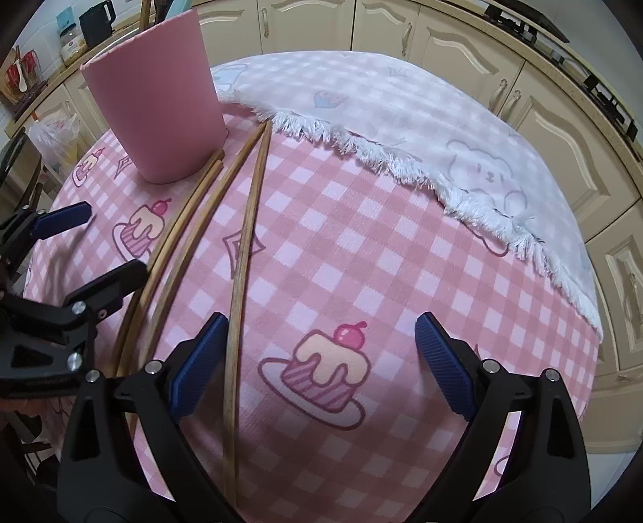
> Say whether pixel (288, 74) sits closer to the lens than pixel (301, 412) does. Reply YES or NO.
NO
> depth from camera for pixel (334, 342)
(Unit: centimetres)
Pixel (334, 342) sits about 11.2 cm away.
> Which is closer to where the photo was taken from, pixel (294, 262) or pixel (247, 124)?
Pixel (294, 262) is closer.
